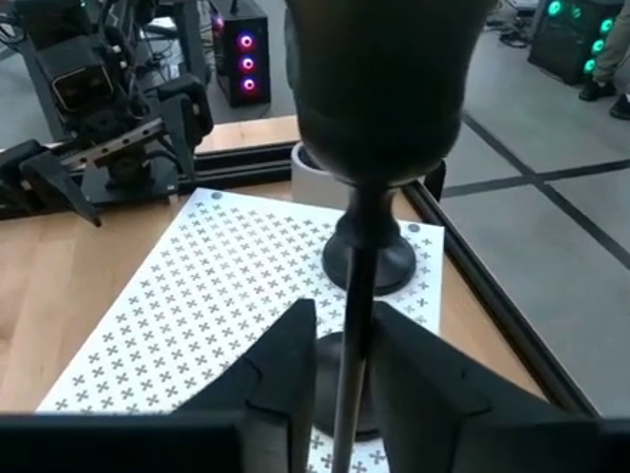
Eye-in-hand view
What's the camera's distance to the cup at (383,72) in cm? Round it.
7 cm.
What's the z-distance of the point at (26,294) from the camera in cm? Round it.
49 cm.
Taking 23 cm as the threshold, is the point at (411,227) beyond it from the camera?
Yep.
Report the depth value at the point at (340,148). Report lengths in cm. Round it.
8 cm.
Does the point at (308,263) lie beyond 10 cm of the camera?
Yep.
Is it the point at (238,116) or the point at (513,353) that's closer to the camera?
The point at (513,353).
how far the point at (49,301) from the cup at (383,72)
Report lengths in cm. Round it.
52 cm.
